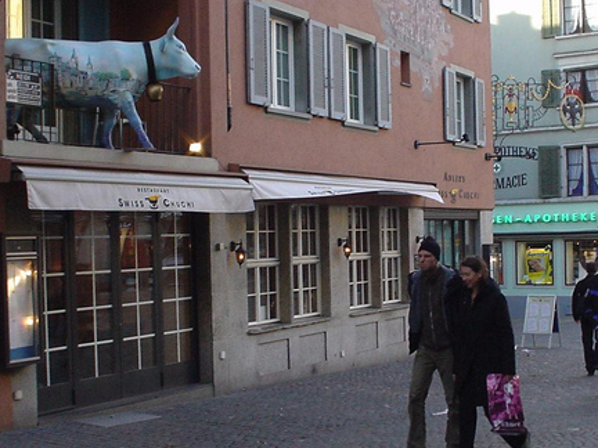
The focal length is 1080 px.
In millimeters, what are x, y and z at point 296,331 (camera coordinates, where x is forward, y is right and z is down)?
(16302, -27, 1605)

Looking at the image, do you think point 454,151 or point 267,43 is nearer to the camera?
point 267,43

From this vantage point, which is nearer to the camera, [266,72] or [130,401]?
[130,401]

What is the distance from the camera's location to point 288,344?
16.1 m

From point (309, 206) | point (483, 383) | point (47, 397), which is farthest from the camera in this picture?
point (309, 206)

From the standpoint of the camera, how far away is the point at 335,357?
1743 cm

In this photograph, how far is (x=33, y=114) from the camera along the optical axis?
13039 mm

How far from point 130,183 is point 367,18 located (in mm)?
8076

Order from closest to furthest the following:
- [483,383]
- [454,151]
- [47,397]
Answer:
[483,383] < [47,397] < [454,151]

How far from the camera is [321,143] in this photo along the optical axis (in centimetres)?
1716

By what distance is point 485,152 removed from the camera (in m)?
23.5

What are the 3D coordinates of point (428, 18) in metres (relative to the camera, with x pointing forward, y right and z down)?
(21.17, 2.55, -4.06)

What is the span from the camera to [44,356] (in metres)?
11.9

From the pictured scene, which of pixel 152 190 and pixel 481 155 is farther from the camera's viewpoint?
pixel 481 155

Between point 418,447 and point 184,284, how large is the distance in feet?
19.4

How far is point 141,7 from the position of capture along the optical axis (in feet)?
48.8

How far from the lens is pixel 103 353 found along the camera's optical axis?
12.7m

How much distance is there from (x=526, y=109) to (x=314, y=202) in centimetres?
2178

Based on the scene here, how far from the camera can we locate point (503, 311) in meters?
8.50

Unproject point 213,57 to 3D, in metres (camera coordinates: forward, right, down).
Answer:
(14.51, -1.13, -2.23)

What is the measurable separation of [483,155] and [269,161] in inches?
354

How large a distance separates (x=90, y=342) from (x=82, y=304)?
1.48ft

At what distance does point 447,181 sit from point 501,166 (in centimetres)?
1632
